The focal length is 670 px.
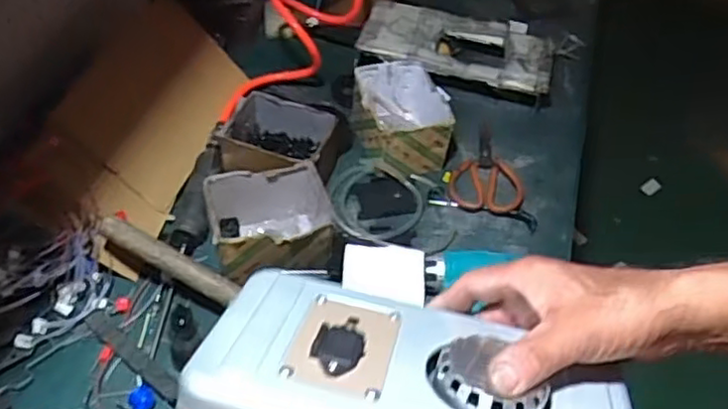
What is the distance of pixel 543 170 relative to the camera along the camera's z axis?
1.010 m

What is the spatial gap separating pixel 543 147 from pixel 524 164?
0.045 metres

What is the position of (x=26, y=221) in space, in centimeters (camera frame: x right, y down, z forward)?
(-37.6, 1.9, 74.4)

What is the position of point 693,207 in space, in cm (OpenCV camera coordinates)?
(99.5, 1.0, 201.6)

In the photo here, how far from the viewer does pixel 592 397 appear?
15.86 inches

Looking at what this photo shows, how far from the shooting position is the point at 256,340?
0.399 m

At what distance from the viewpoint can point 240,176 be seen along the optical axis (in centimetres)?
81.7

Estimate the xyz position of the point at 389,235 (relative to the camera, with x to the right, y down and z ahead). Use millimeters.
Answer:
(34, 42, 899)

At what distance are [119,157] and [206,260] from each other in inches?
11.46

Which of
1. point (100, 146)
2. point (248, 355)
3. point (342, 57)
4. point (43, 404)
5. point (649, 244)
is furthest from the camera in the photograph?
point (649, 244)

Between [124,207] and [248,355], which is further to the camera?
[124,207]

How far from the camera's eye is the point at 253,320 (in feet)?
1.370

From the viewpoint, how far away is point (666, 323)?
38.9cm

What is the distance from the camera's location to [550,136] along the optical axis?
3.491 feet

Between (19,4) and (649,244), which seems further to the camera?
(649,244)

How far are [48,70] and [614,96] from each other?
5.408 feet

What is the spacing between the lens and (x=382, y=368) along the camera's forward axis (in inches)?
15.47

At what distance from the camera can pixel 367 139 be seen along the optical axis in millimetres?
966

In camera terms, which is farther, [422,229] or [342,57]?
[342,57]

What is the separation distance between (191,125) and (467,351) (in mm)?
769

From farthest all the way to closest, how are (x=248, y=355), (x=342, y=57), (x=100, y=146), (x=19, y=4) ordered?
(x=342, y=57), (x=100, y=146), (x=19, y=4), (x=248, y=355)

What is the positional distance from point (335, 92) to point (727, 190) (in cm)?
154.9
